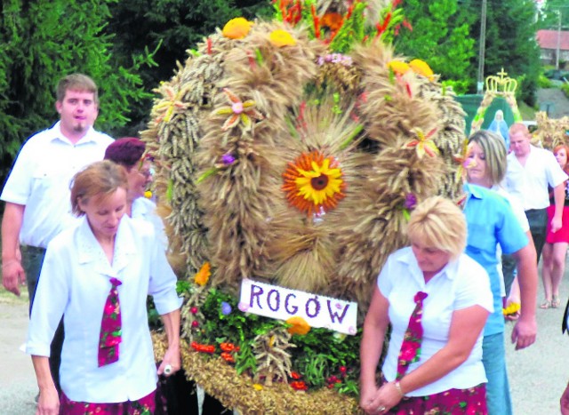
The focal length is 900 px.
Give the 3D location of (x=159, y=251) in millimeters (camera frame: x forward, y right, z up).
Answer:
(3479, -485, -173)

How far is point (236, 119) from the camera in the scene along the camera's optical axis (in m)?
3.52

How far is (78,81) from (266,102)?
1.66 m

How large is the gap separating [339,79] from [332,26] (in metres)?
0.27

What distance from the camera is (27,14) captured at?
377 inches

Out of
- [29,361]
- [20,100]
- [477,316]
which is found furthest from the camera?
[20,100]

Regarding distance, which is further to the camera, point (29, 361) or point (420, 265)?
point (29, 361)

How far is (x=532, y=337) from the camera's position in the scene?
4059mm

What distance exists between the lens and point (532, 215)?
8188 millimetres

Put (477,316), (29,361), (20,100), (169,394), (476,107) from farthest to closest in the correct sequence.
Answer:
(476,107) > (20,100) > (29,361) > (169,394) > (477,316)

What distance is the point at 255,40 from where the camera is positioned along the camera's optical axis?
3.65m

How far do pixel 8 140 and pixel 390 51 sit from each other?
6.99 m

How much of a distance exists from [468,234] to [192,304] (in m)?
1.29

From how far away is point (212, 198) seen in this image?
142 inches

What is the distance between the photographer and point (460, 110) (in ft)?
12.1

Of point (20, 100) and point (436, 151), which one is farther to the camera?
point (20, 100)

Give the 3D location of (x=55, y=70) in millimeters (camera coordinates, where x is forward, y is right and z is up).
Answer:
(9930, -2538, 1518)

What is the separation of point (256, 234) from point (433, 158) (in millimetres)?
769

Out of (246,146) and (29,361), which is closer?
(246,146)

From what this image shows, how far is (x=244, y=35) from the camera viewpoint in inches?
149

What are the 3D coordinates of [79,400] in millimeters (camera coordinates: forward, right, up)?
(3279, -750, -706)

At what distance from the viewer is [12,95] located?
9945 millimetres

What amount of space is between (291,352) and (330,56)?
4.02ft
